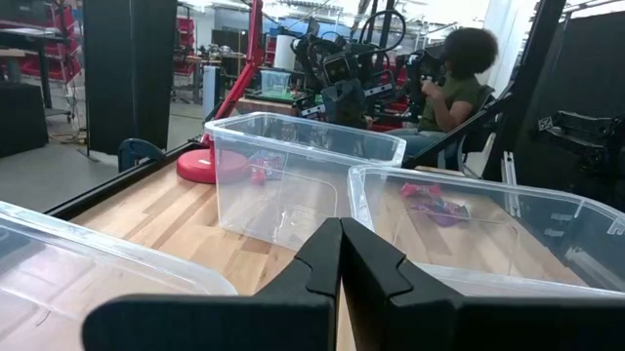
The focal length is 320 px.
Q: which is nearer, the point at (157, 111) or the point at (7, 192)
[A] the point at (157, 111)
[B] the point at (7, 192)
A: B
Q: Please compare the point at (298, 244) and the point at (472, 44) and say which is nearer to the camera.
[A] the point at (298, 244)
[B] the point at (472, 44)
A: A
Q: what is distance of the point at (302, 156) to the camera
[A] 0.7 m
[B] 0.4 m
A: B
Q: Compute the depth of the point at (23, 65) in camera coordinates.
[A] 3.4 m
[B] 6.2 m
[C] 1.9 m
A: A
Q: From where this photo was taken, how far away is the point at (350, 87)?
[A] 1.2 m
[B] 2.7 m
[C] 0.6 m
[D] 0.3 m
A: C
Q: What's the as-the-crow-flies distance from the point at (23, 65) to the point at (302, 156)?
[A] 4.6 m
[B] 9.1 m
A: A
